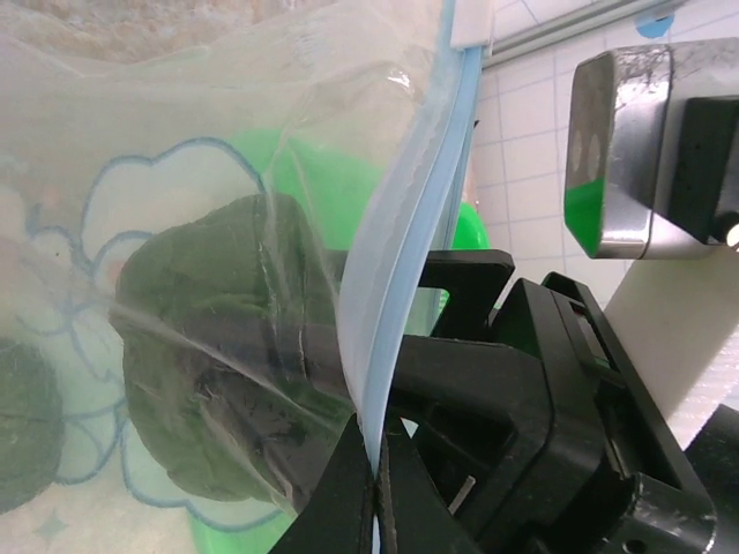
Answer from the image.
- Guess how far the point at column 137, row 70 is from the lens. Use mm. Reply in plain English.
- In camera coordinates, the point at column 137, row 70 has a depth of 305 millimetres.
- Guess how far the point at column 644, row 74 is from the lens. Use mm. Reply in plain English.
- In camera coordinates, the point at column 644, row 74 has a depth of 82 millimetres.
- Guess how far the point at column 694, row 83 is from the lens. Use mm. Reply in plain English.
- In camera coordinates, the point at column 694, row 83 has a depth of 75 millimetres.
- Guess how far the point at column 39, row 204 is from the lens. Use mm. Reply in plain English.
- In camera coordinates, the point at column 39, row 204 has a depth of 252 millimetres.
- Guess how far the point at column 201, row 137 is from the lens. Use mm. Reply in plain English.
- In camera coordinates, the point at column 201, row 137 has a depth of 328 millimetres.
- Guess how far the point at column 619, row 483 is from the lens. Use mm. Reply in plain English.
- In camera coordinates, the point at column 619, row 483 has a depth of 75 millimetres.
